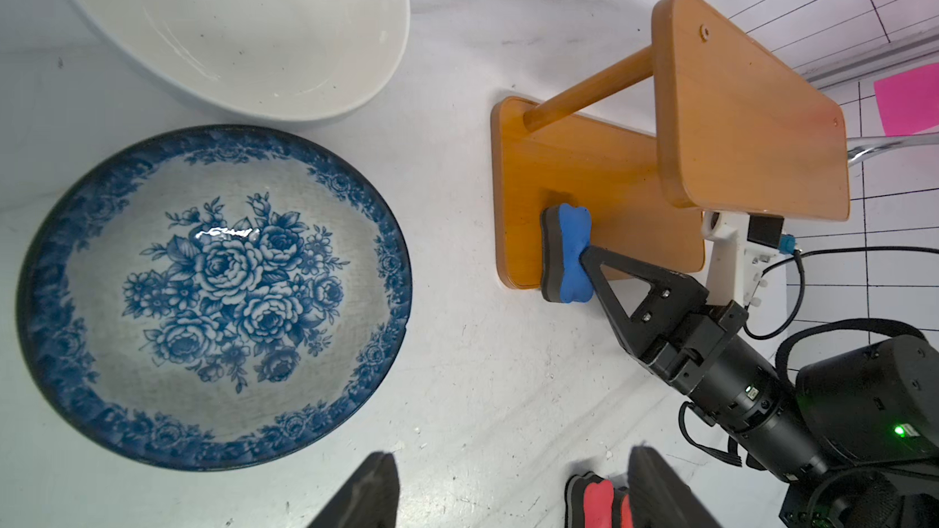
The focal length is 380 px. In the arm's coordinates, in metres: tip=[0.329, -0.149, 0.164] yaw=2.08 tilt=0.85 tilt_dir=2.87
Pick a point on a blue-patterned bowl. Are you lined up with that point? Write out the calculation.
Blue-patterned bowl: pixel (215, 293)
Where the gripper would land if lowered vertically: (366, 387)
Error right in the picture ~ -0.054 m
Error up in the picture ~ 0.039 m
Picture right, in the arm's axes = (cos(yaw), sin(yaw)) = (cos(2.08), sin(2.08)) = (-0.487, 0.873)
Picture up, in the arm's axes = (-sin(yaw), cos(yaw)) = (-0.873, -0.487)
Move = error right * picture right + error up * picture up = -0.054 * (-0.487, 0.873) + 0.039 * (-0.873, -0.487) = (-0.008, -0.066) m
Target = tip + move = (0.329, -0.149) + (-0.008, -0.066) = (0.321, -0.215) m
Distance to move = sqrt((-0.008)**2 + (-0.066)**2) = 0.066 m
Lined up (within 0.02 m)? 0.066 >= 0.02, so no
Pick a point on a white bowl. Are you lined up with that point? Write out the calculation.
White bowl: pixel (256, 6)
Where the gripper would land if lowered vertically: (366, 387)
Error right in the picture ~ -0.044 m
Error up in the picture ~ 0.175 m
Picture right, in the arm's axes = (cos(yaw), sin(yaw)) = (cos(2.08), sin(2.08)) = (-0.487, 0.873)
Picture up, in the arm's axes = (-sin(yaw), cos(yaw)) = (-0.873, -0.487)
Move = error right * picture right + error up * picture up = -0.044 * (-0.487, 0.873) + 0.175 * (-0.873, -0.487) = (-0.131, -0.124) m
Target = tip + move = (0.329, -0.149) + (-0.131, -0.124) = (0.198, -0.273) m
Distance to move = sqrt((-0.131)**2 + (-0.124)**2) = 0.180 m
Lined up (within 0.02 m)? 0.180 >= 0.02, so no
